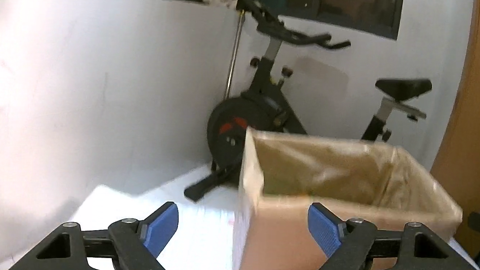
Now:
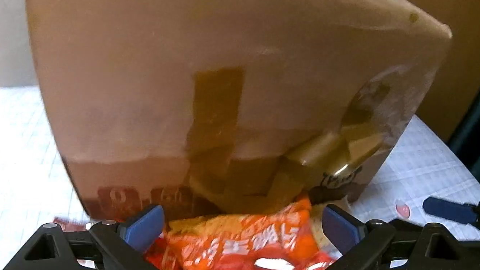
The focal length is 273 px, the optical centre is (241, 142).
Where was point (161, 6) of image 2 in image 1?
hidden
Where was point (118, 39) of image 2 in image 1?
[300, 248]
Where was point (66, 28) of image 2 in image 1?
[276, 241]
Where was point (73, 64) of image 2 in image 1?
[273, 255]
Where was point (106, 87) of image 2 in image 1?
[286, 264]
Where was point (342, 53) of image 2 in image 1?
hidden
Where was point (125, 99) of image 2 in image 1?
[293, 269]
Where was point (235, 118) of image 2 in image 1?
out of view
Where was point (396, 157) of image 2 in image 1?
out of view
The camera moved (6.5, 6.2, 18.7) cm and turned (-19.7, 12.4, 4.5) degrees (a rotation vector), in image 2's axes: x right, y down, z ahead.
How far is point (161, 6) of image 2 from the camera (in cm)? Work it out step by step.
Match in image 1: hidden, so can't triangulate
Depth: about 11.1 cm
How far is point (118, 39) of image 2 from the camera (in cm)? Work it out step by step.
Match in image 1: (300, 248)
Lens distortion: too large to triangulate
Depth: about 11.7 cm
